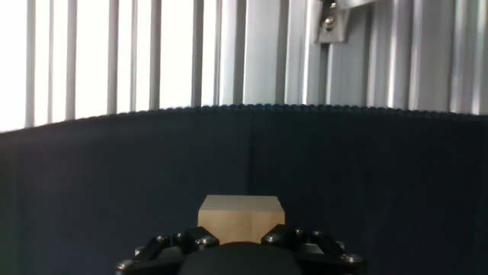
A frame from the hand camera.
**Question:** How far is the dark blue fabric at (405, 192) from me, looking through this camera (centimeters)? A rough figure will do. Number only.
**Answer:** 32

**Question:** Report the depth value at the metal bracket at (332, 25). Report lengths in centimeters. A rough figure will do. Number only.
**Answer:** 31

